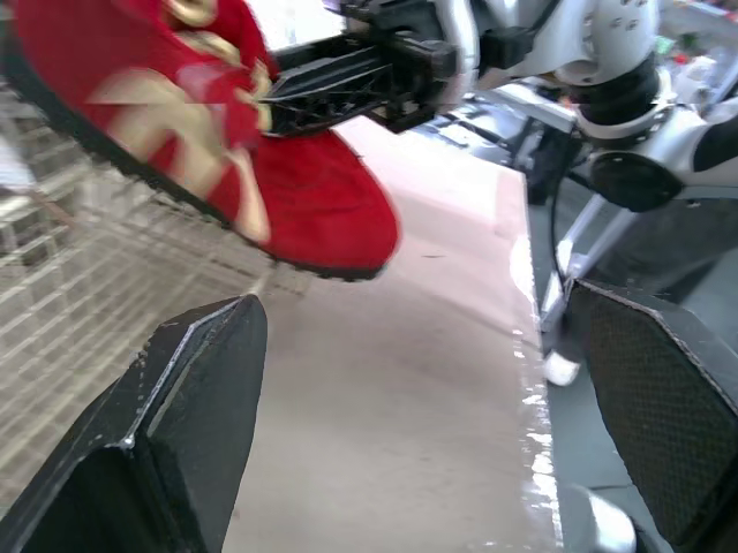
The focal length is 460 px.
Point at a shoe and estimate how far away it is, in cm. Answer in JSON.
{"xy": [157, 83], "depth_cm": 14.4}
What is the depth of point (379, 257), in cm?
21.2
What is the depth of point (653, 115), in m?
0.305
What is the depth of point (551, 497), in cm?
27.5
